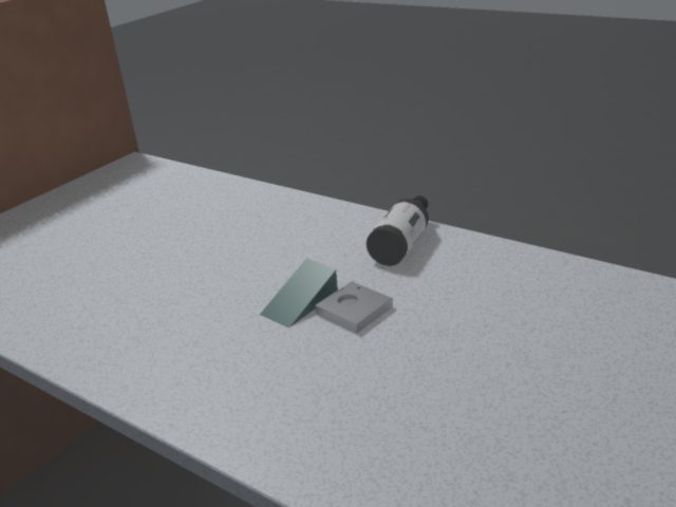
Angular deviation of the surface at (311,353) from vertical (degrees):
90
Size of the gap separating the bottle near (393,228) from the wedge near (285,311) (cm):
9
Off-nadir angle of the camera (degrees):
60
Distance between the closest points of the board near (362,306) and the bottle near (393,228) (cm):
8
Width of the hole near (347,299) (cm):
3
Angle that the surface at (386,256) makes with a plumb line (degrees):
0
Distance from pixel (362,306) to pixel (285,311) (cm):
11
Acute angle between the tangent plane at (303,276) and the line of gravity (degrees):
69
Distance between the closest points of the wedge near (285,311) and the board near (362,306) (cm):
1
